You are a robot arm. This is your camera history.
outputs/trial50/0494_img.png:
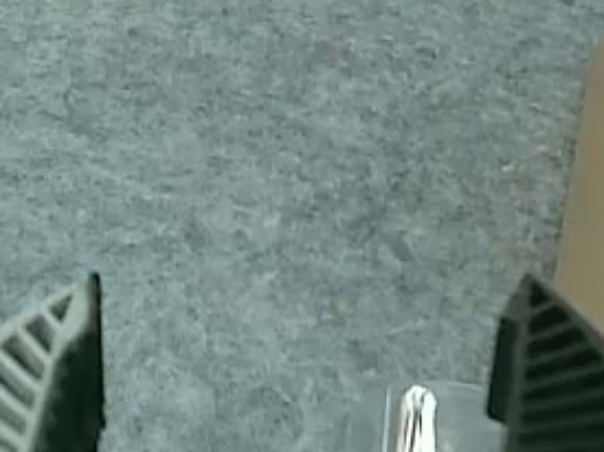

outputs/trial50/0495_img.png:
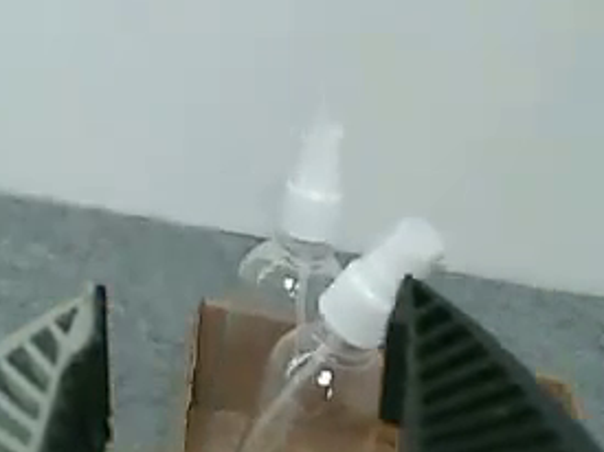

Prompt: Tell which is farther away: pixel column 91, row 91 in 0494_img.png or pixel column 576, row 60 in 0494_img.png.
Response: Pixel column 576, row 60 in 0494_img.png

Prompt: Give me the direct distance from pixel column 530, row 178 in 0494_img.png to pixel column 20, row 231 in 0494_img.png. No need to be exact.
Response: 18 centimeters

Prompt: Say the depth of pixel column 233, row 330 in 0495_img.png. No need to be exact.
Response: 41 centimeters

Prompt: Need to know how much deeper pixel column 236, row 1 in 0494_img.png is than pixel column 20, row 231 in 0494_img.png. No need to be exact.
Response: 9 centimeters

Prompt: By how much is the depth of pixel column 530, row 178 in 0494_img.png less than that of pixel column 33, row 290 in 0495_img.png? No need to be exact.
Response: 12 centimeters

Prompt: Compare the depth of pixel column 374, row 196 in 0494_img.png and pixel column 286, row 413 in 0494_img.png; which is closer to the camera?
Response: Pixel column 286, row 413 in 0494_img.png

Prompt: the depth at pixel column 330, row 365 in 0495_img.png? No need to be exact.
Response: 32 centimeters

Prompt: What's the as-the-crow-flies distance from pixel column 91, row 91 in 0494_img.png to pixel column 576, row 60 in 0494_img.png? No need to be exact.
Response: 19 centimeters

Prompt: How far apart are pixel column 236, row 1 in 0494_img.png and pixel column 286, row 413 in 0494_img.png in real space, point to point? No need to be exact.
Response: 18 centimeters

